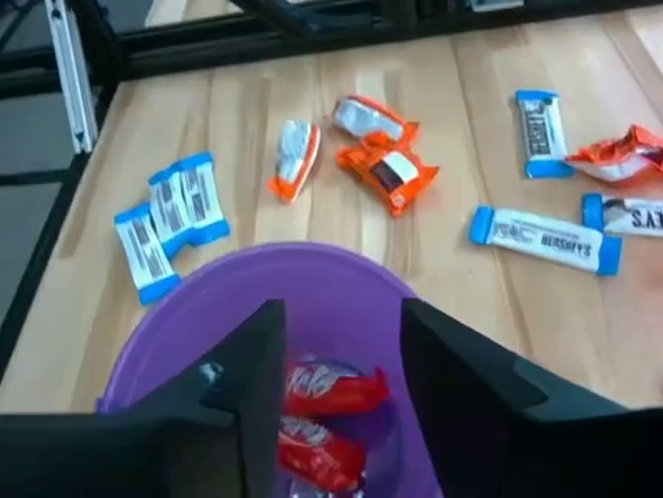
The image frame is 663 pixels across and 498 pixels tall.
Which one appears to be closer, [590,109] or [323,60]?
[590,109]

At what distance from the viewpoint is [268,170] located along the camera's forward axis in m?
0.399

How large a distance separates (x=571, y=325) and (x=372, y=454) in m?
0.149

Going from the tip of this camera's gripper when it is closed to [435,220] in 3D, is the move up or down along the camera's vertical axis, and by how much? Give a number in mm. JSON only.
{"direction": "up", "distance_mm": 40}

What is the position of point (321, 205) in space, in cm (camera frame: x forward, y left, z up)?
(37.0, 0.9, 3.6)

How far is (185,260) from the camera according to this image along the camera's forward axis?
35.8 cm

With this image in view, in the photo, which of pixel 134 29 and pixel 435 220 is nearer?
pixel 435 220

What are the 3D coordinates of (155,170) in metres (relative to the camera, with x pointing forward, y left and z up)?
(0.420, 0.168, 0.074)

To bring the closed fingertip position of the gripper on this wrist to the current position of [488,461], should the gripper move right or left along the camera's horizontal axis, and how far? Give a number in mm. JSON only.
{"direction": "right", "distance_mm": 18}

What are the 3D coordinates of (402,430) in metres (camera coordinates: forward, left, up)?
(0.261, -0.041, -0.104)

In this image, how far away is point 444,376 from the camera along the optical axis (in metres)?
0.082

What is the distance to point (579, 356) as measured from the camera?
0.919 ft

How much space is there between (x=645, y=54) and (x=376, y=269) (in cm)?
38.1

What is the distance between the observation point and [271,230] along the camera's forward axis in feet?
1.192

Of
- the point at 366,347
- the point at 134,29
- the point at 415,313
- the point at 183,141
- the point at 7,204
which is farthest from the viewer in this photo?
the point at 7,204

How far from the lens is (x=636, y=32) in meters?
0.427

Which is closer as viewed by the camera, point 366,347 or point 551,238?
point 366,347

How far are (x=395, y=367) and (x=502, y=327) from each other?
96 millimetres

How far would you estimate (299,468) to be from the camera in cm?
25.1

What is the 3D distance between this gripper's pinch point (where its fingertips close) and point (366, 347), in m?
0.148

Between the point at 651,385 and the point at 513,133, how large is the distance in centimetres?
21.3

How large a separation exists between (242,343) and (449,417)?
0.039 metres

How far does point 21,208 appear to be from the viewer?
149.6 cm

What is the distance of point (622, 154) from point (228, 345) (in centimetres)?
34.4

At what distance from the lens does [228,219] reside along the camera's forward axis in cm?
37.6

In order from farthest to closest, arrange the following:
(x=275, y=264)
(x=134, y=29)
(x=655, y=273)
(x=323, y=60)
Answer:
(x=134, y=29)
(x=323, y=60)
(x=655, y=273)
(x=275, y=264)

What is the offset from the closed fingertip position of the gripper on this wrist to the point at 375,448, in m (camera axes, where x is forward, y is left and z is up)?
(0.150, -0.019, -0.096)
